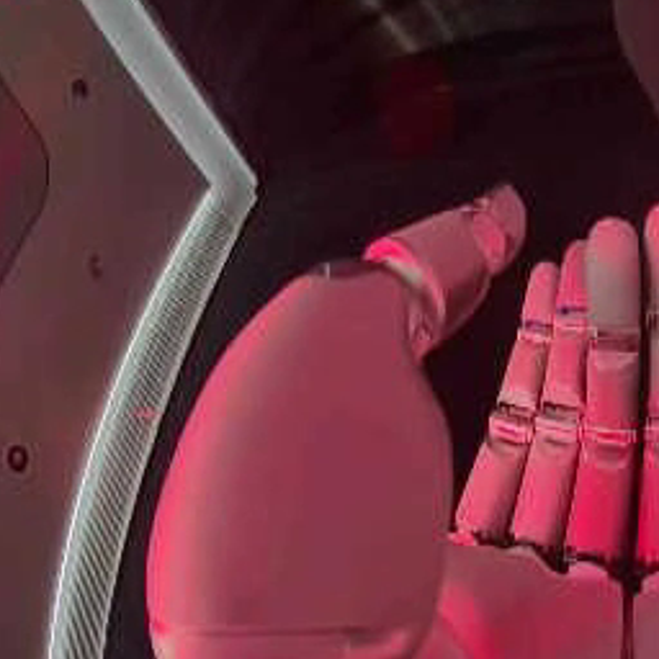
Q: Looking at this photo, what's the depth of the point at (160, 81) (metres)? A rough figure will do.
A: Approximately 1.1m.
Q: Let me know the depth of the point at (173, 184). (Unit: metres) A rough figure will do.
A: Approximately 1.2m.
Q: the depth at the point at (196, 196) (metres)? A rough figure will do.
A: Approximately 1.2m.
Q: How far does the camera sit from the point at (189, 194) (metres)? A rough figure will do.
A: Approximately 1.2m.
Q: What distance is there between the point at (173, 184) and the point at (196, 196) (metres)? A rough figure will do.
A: Approximately 0.1m.
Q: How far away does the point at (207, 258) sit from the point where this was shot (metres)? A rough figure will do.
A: Approximately 1.2m.
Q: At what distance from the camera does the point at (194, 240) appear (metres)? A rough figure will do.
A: Approximately 1.2m.
